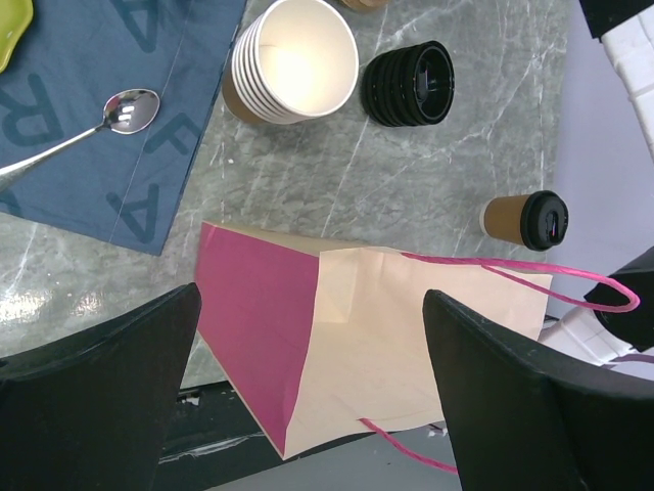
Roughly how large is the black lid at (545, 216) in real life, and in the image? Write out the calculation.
True size ~ 8.2 cm
Edge pixels: (545, 191), (545, 250)
Size in the image = 250 - 191 = 59 px
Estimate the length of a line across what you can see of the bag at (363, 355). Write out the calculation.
True size ~ 10.8 cm
Edge pixels: (353, 433), (377, 247)
Size in the image = sqrt((377 - 353)**2 + (433 - 247)**2) = 188 px
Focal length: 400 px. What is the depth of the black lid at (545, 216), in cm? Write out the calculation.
Distance from the camera = focal length * true size / size in the image = 400 * 8.2 / 59 = 55.6 cm
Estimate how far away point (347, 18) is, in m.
0.485
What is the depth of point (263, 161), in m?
0.459
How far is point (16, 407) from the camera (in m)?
0.062
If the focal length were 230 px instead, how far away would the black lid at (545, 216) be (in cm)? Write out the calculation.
Distance from the camera = focal length * true size / size in the image = 230 * 8.2 / 59 = 32.0 cm
